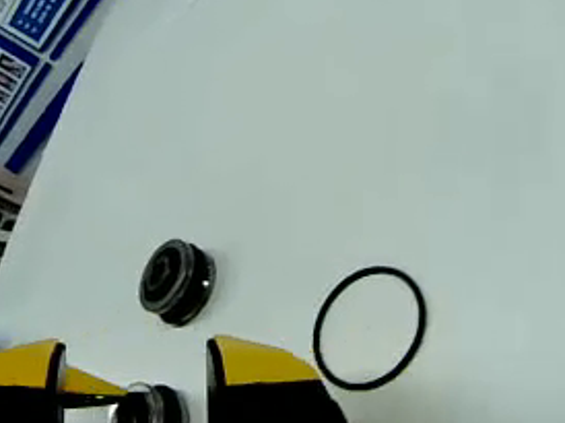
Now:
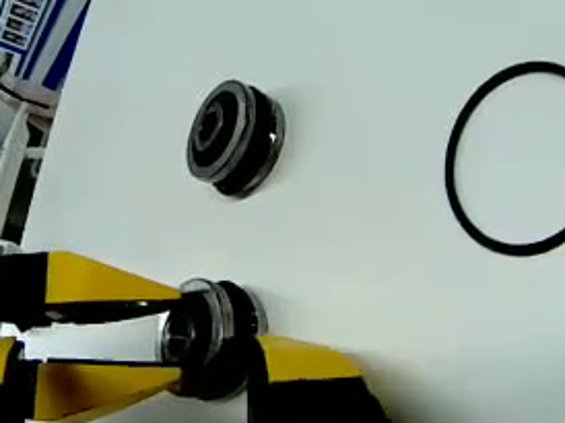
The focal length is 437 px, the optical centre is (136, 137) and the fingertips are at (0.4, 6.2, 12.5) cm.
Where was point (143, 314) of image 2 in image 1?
[98, 404]
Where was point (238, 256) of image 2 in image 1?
[172, 369]
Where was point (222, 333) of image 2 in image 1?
[155, 422]
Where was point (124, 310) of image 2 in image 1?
[85, 400]
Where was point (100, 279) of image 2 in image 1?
[72, 378]
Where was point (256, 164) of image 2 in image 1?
[191, 304]
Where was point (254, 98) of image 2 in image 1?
[193, 255]
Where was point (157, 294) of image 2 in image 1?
[110, 391]
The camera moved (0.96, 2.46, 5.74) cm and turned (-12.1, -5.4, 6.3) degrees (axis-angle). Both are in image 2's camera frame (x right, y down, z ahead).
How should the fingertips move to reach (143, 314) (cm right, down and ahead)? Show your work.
Same point in image 1: (98, 404)
Lens distortion: too large to triangulate
Depth ≈ 14.5 cm
Right of the camera ≈ 0.2 cm
Down from the camera ≈ 6.3 cm
From the fingertips = (right, down, depth) - fingertips = (0.2, 6.3, 14.5) - (0.4, 6.2, 12.5) = (-0.2, 0.1, 2.0) cm
Between the fingers? no
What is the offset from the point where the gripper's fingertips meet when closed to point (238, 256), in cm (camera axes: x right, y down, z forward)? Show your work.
Same point in image 1: (172, 369)
Lens distortion: too large to triangulate
Depth ≈ 15.5 cm
Right of the camera ≈ 3.8 cm
Down from the camera ≈ 4.4 cm
From the fingertips = (right, down, depth) - fingertips = (3.8, 4.4, 15.5) - (0.4, 6.2, 12.5) = (3.4, -1.8, 3.0) cm
Between the fingers? no
